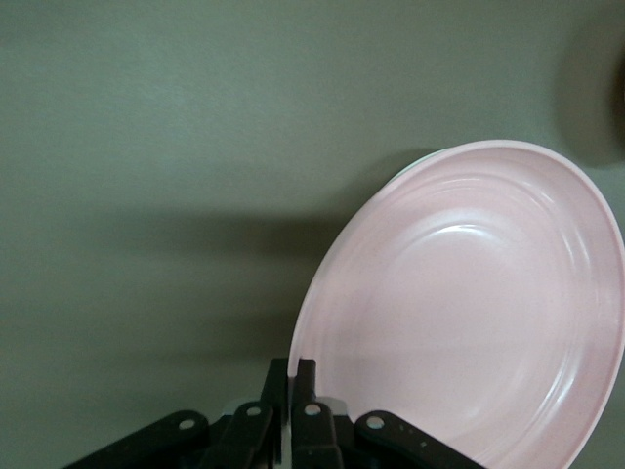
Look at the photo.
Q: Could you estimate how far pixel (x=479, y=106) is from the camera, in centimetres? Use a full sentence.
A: Pixel (x=479, y=106) appears at a camera distance of 30.0 centimetres.
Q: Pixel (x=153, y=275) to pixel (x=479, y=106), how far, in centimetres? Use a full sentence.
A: Pixel (x=153, y=275) and pixel (x=479, y=106) are 28.2 centimetres apart.
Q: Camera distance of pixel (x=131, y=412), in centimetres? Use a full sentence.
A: The estimated depth of pixel (x=131, y=412) from the camera is 28.9 centimetres.
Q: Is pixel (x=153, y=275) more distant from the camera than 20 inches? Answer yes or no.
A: no
